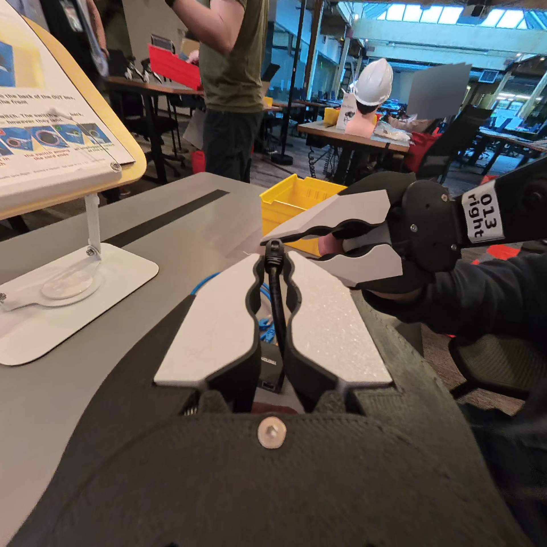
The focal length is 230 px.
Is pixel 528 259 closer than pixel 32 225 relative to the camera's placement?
Yes

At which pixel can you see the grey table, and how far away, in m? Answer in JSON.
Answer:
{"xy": [59, 370], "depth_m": 0.270}

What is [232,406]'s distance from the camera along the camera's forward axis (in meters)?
0.259

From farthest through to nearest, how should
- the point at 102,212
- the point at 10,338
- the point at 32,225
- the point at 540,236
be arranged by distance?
the point at 32,225 → the point at 102,212 → the point at 10,338 → the point at 540,236

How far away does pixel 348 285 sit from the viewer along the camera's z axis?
0.158 meters

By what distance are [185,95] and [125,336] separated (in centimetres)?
245.7

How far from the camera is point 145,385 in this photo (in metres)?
0.062

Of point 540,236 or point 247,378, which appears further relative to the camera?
point 540,236

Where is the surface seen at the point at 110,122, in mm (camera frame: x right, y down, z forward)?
(-245, -226, 344)

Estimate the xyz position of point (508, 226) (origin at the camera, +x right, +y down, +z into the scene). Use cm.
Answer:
(15.1, -3.0, 14.7)

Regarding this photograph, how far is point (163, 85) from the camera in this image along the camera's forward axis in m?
1.938

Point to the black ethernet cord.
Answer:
(278, 308)

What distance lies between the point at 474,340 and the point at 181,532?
1.230 feet

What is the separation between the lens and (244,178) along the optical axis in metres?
1.540

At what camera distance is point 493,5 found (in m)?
4.440

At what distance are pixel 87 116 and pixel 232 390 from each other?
17.15 inches

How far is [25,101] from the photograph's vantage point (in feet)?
0.898

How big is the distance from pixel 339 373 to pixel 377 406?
0.038 ft

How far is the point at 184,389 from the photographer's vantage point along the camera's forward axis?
0.061 meters
